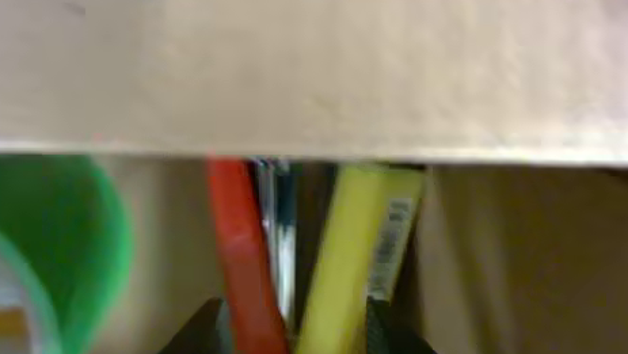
For my depth test, please say which of the spot at <59, 343> and the spot at <429, 35> is the farther object.
spot at <59, 343>
Give the depth of the spot at <65, 304> relative to the camera. Answer in centimetres.
11.0
how much farther is the spot at <136, 225> compared to the spot at <583, 22>
Answer in centimetres.
10.6
